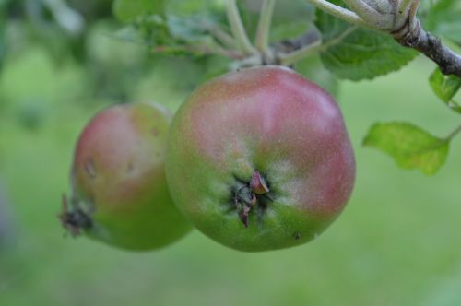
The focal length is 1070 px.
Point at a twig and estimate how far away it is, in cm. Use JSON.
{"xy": [313, 48], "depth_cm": 38.2}
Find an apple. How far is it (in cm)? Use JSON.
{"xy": [260, 158], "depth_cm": 32.3}
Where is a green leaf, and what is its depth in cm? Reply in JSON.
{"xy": [360, 51], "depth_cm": 37.0}
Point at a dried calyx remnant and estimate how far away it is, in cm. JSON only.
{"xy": [252, 197], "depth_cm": 32.2}
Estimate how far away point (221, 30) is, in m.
0.418
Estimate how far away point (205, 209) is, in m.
0.329
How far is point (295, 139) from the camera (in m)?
0.325
